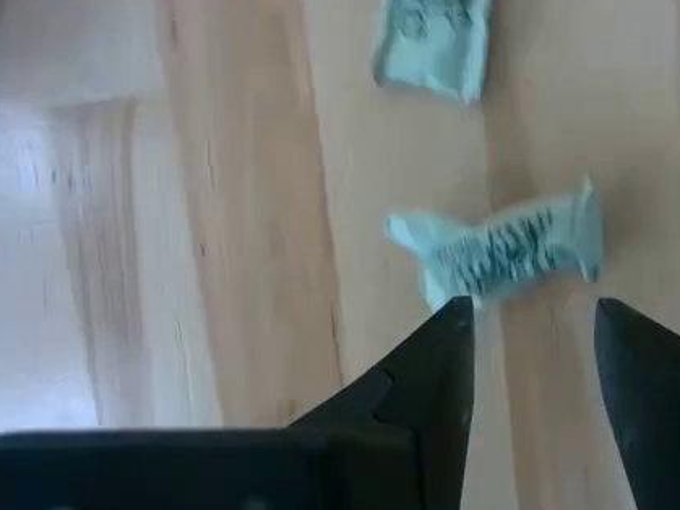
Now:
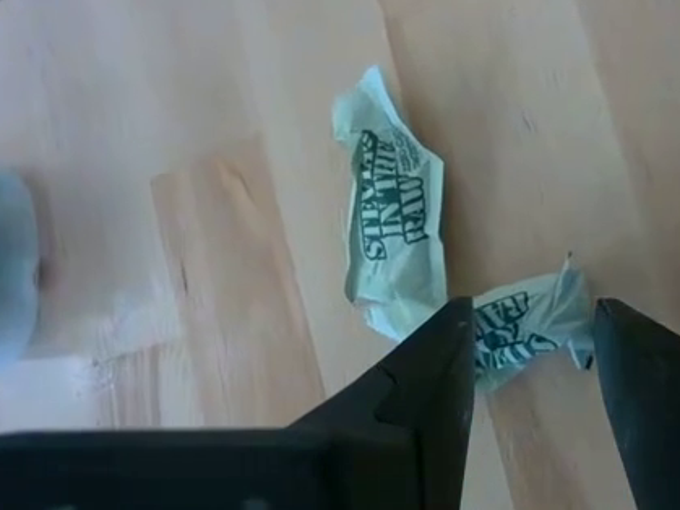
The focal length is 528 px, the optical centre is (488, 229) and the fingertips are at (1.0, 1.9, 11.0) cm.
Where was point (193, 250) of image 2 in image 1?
[187, 1]
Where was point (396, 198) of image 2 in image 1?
out of view
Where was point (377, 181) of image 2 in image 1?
out of view
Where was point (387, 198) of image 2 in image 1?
out of view
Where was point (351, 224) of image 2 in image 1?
out of view
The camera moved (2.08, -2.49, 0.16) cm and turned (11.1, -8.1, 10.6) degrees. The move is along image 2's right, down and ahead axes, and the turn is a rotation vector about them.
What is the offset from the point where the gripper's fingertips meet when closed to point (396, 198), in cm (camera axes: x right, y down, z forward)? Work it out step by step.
In image 1: out of view, so can't triangulate
Depth by eye ≈ 12.3 cm
Right of the camera = (x − centre x) × depth / focal length = (396 − 488) × 12.3 / 528 = -2.1 cm
Down from the camera = (y − centre y) × depth / focal length = (198 − 229) × 12.3 / 528 = -0.7 cm
From the fingertips = (right, down, depth) − fingertips = (-2.1, -0.7, 12.3) − (1.0, 1.9, 11.0) = (-3.1, -2.6, 1.3) cm
Is that point where the fingertips would close? no
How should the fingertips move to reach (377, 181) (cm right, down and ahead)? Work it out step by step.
In image 1: out of view, so can't triangulate
Depth by eye ≈ 12.4 cm
Right of the camera = (x − centre x) × depth / focal length = (377 − 488) × 12.4 / 528 = -2.6 cm
Down from the camera = (y − centre y) × depth / focal length = (181 − 229) × 12.4 / 528 = -1.1 cm
From the fingertips = (right, down, depth) − fingertips = (-2.6, -1.1, 12.4) − (1.0, 1.9, 11.0) = (-3.6, -3.0, 1.4) cm
Is that point where the fingertips would close? no
